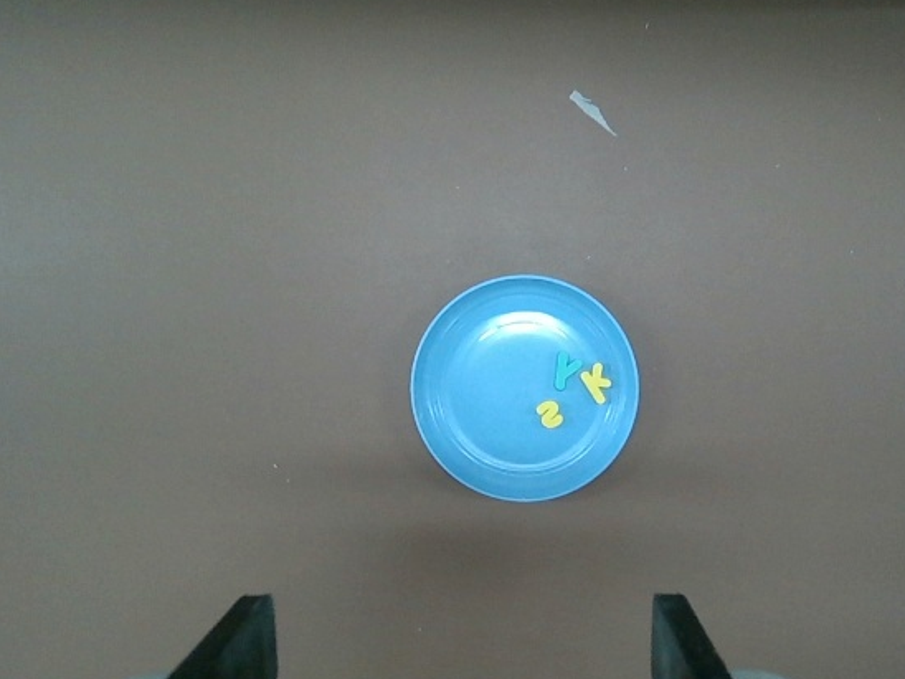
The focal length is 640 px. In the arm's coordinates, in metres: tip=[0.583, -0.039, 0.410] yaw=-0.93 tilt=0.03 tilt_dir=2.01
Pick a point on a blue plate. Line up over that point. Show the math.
Blue plate: pixel (484, 390)
Spot straight below the gripper: (509, 397)
Error right in the picture: about -0.022 m
Error up in the picture: about 0.006 m
Picture right, in the arm's axes = (cos(yaw), sin(yaw)) = (cos(-0.93), sin(-0.93)) = (0.598, -0.802)
Picture up, in the arm's axes = (-sin(yaw), cos(yaw)) = (0.802, 0.598)
Move = error right * picture right + error up * picture up = -0.022 * (0.598, -0.802) + 0.006 * (0.802, 0.598) = (-0.008, 0.021) m
Goal = tip + move = (0.583, -0.039) + (-0.008, 0.021) = (0.575, -0.018) m
Length of the move = sqrt((-0.008)^2 + 0.021^2) = 0.022 m
Lined up already (within 0.02 m)? 0.022 >= 0.02, so no
